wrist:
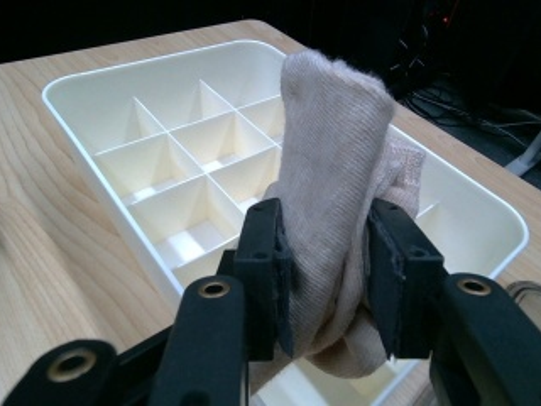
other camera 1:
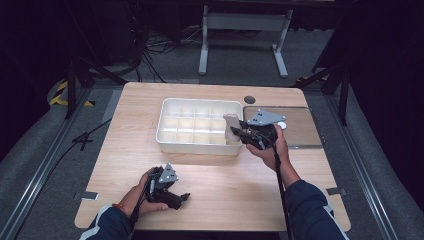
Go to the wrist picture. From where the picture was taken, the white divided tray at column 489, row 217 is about 23.5 cm away.
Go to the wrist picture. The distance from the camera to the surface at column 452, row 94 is 180.7 cm.
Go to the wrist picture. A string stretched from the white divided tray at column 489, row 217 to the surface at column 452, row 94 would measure 184.1 cm.
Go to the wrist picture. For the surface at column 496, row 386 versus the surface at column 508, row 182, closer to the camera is the surface at column 496, row 386.
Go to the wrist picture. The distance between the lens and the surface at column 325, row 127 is 8.2 cm.
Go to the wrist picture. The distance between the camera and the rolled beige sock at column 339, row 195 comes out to 8.2 cm.
